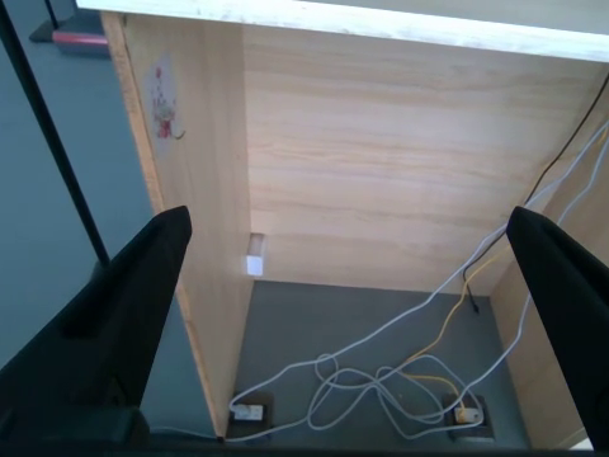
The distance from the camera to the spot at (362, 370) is 1.080 meters.
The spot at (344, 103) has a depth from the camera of 0.841 meters.
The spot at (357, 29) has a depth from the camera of 0.282 meters.
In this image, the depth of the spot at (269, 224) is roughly 1.078 meters.
